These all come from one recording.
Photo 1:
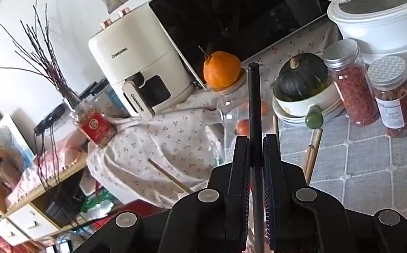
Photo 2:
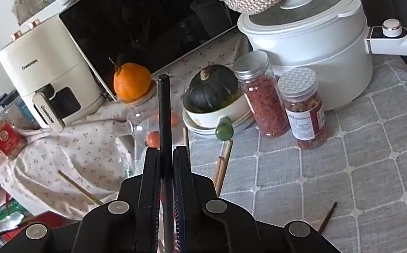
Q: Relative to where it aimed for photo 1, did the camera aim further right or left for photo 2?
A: right
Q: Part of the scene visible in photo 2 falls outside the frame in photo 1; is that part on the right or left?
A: right
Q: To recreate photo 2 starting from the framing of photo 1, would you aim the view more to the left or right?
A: right
